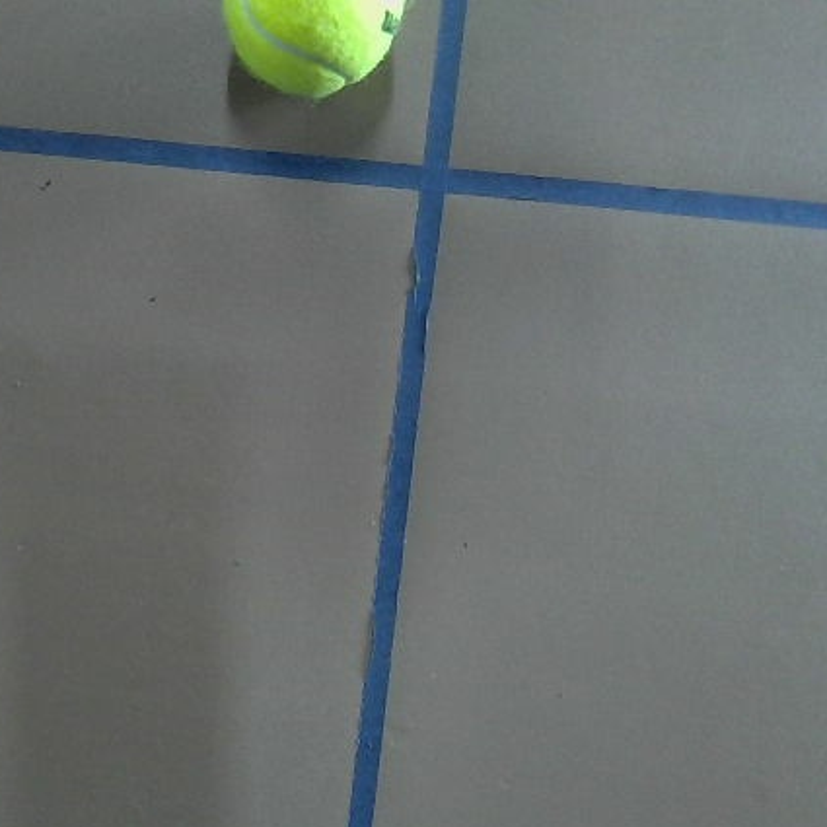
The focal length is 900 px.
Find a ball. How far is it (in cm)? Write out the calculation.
Pixel: (310, 30)
Endpoints: (230, 33), (394, 33)
Apparent size = 394 - 230 = 164 px
Actual size ≈ 5.9 cm
Distance = focal length · actual size / apparent size = 900 · 5.9 / 164 = 32.4 cm
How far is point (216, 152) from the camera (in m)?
0.371
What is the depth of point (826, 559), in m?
0.363
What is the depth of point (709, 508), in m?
0.365
